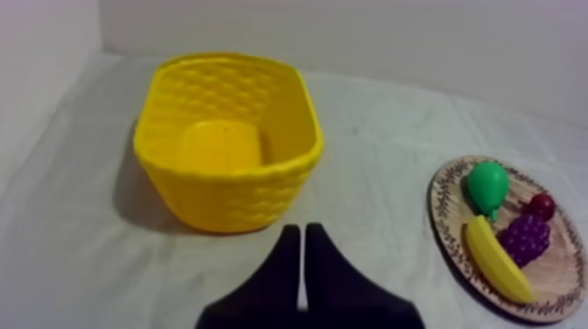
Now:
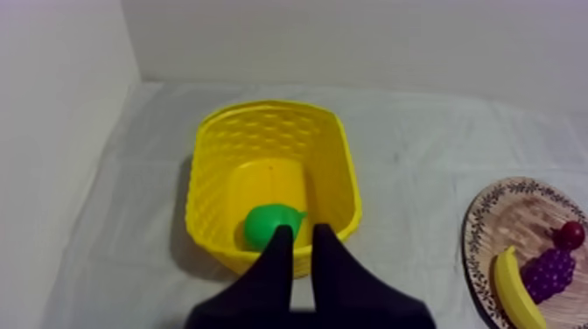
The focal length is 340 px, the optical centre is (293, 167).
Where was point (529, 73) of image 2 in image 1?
[486, 67]
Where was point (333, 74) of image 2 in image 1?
[293, 57]
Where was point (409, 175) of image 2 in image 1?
[368, 145]
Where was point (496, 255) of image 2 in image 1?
[466, 223]
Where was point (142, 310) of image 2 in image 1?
[73, 260]
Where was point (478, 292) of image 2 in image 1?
[451, 255]
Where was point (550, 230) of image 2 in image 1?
[519, 204]
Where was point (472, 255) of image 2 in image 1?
[440, 219]
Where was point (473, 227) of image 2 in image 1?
[439, 195]
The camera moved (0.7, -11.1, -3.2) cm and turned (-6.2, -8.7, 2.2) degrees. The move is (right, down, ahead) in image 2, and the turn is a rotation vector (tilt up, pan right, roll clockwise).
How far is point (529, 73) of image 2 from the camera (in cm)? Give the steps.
Same point in image 1: (486, 67)
Lens distortion: too large to triangulate
Estimated depth ≈ 61.1 cm
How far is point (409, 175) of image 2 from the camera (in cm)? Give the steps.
Same point in image 1: (368, 145)
Lens distortion: small
With the camera's turn undone = (368, 145) rotated by (6.2, 8.7, -2.2) degrees = (424, 102)
Parallax in y = 102 - 175 = -73 px
Pixels from centre = 102 - 167 = -65 px
Depth = (focal length × move down - pixels from centre × move ahead) / parallax = (340 × (-11.1) - (-65) × (-3.2)) / (-73) = (-3774 - 208) / (-73) = -3982 / (-73) = 54.5 cm
